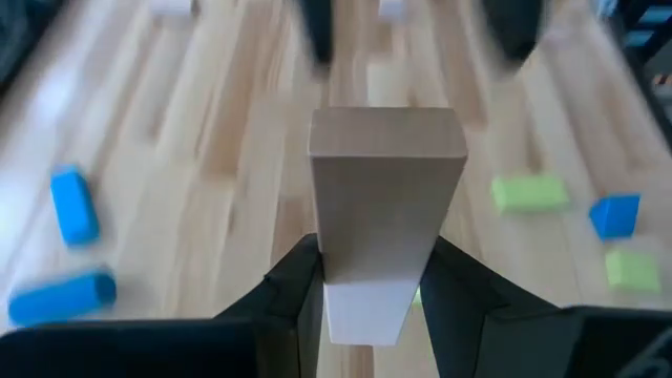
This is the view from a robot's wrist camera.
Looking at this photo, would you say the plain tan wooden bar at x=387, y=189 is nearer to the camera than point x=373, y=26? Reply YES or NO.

YES

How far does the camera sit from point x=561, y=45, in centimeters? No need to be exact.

43 centimeters

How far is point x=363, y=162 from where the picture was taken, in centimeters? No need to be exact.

6 centimeters

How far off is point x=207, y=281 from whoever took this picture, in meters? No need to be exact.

0.29 meters

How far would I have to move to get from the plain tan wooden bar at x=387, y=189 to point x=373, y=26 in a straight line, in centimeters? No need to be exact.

44 centimeters

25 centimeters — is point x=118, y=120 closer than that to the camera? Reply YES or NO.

NO

